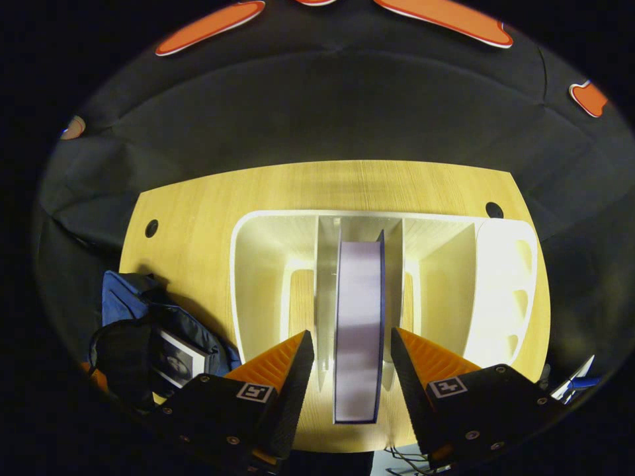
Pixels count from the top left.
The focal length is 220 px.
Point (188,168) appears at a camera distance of 41.0cm.
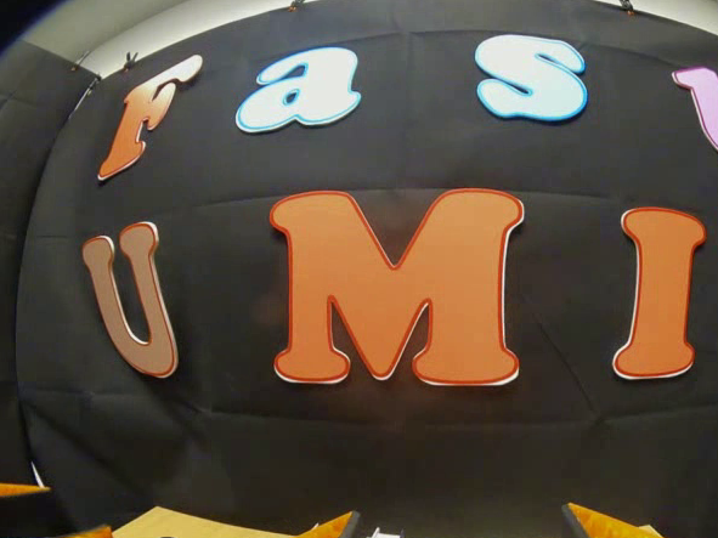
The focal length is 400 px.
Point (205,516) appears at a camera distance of 63.1cm.
